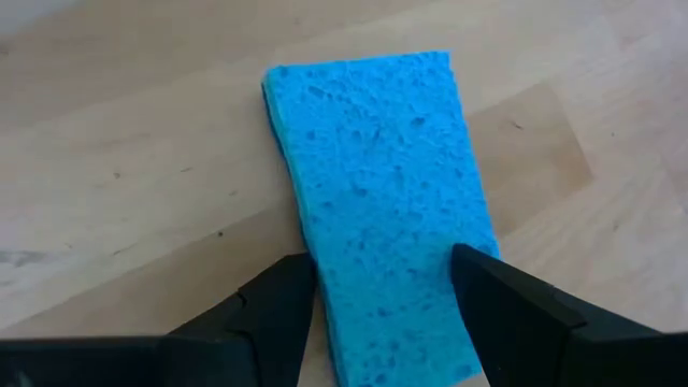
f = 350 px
Input: What depth does the camera see the surface at (461, 46) at? Use centimetres. Leave out the unit.
Output: 13.0
Input: Identify whichever of the surface at (574, 259) and the surface at (396, 331) lies farther from the camera.
Output: surface at (574, 259)
Input: between the surface at (215, 223) and the surface at (530, 134) which is further from camera
Output: surface at (530, 134)
Input: Estimate how far from the lens the surface at (582, 267) is. Use centimetres. Leave out the unit.
Output: 13.6
Input: Depth estimate for the surface at (526, 34), please. Use centimetres. Leave out the unit.
Output: 14.0
